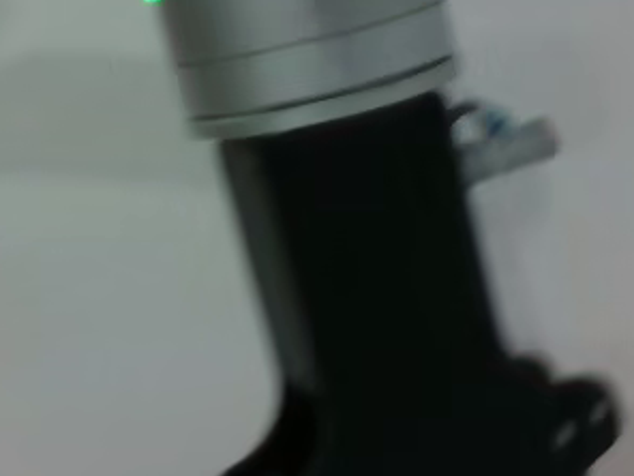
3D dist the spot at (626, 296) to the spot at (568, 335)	24mm
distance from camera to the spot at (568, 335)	392mm
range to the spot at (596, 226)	420mm
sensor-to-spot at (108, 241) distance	408mm
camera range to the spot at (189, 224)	414mm
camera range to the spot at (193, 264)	403mm
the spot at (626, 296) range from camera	402mm
